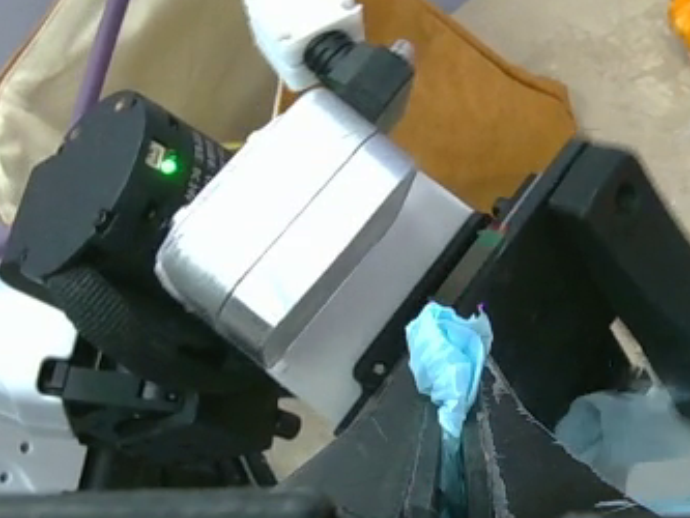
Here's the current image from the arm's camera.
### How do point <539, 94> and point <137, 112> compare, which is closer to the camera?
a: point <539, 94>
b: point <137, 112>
b: point <137, 112>

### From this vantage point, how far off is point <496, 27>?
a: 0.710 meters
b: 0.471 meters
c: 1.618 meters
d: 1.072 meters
a: 0.710 meters

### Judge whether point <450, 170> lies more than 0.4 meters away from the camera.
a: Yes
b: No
a: Yes

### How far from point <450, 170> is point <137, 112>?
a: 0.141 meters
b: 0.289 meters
b: 0.289 meters

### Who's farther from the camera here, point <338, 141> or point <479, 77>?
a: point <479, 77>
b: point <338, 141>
a: point <479, 77>

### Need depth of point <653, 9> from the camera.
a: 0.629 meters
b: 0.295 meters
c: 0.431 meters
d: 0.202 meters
a: 0.629 meters

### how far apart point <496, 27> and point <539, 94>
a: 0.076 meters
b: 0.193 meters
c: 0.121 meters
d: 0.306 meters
b: 0.193 meters

